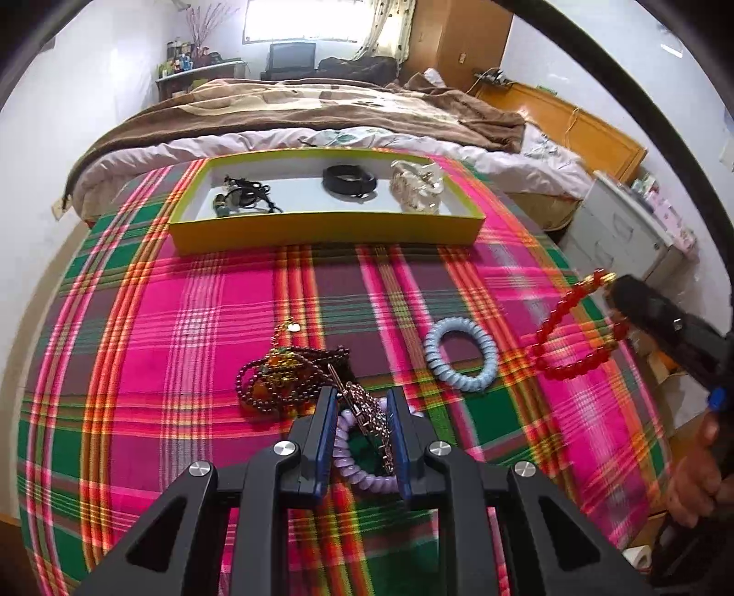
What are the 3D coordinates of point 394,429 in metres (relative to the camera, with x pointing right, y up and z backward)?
(0.011, -0.037, -0.091)

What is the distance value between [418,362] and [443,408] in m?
0.033

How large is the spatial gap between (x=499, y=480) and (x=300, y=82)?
205.5cm

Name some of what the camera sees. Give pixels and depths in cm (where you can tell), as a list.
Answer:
- lilac coil hair tie [362,477]
- dark bead necklace [280,376]
- blue coil hair tie [460,357]
- plaid cloth [161,344]: 15.1 cm
- yellow tray [321,229]: 21.4 cm
- black band [349,180]

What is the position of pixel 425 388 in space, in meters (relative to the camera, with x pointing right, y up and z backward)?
(0.037, -0.040, -0.163)

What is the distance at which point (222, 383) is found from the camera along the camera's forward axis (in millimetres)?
145

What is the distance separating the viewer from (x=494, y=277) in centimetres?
23.8

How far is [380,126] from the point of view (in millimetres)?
666

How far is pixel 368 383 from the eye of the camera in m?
0.160

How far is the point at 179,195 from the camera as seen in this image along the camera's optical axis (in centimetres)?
26.1

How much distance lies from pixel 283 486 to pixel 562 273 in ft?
1.121

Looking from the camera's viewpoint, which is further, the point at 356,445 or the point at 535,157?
the point at 535,157

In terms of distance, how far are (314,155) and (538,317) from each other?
0.300 meters

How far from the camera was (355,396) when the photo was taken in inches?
5.50

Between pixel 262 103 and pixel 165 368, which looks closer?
pixel 165 368

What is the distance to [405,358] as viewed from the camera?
17.4 cm

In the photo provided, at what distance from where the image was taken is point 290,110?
71.0 cm
